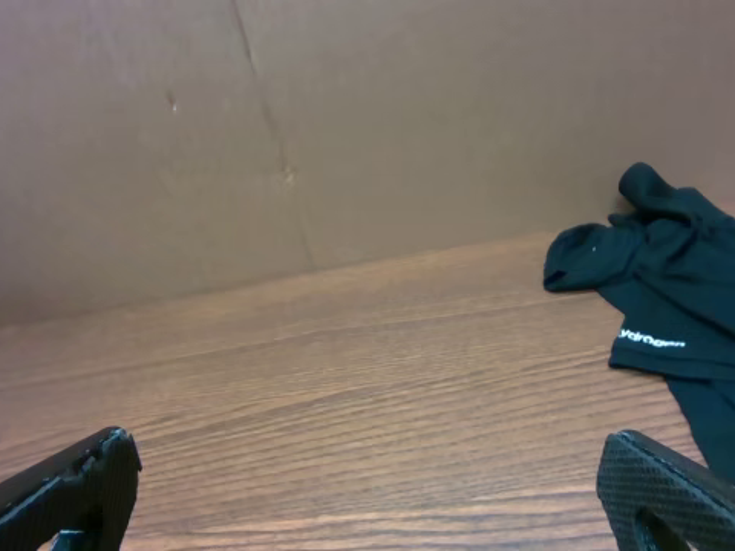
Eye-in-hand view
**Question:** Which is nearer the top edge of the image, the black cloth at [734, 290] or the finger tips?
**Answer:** the black cloth at [734, 290]

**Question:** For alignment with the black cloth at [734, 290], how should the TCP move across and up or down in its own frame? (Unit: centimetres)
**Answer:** 28.1 cm to the right; 9.8 cm down

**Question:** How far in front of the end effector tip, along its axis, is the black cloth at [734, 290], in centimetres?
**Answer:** approx. 27.1 cm

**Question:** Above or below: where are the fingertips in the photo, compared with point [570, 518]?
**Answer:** above

